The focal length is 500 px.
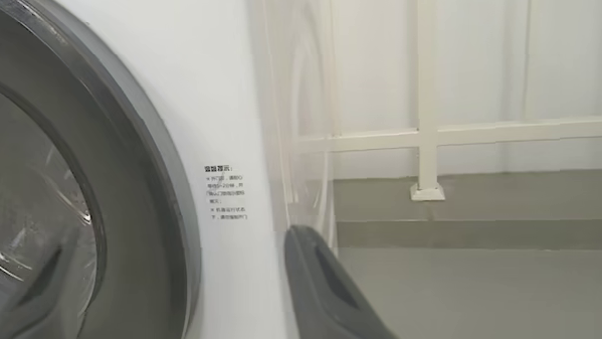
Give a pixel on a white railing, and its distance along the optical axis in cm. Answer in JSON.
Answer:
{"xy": [528, 130], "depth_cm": 127.2}

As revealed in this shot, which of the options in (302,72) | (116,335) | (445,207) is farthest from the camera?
(445,207)

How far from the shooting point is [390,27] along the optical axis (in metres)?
1.334

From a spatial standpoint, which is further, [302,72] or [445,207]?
[445,207]

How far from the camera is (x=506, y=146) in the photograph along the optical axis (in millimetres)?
1406

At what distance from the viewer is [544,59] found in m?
1.293

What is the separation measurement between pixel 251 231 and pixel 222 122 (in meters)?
0.089

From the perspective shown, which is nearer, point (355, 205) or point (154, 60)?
point (154, 60)

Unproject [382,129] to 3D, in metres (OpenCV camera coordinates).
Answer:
(0.201, -0.104, 1.396)

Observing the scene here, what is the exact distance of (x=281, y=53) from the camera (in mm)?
425

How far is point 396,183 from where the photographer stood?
144.4 cm

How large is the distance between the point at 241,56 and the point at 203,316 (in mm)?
223

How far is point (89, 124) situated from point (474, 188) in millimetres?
1174

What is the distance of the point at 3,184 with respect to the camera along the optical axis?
44.6cm

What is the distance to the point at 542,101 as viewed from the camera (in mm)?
1322

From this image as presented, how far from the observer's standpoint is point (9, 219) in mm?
466

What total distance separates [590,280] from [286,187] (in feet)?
2.864

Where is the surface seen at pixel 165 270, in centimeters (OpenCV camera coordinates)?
(-10.1, 7.6, 36.0)
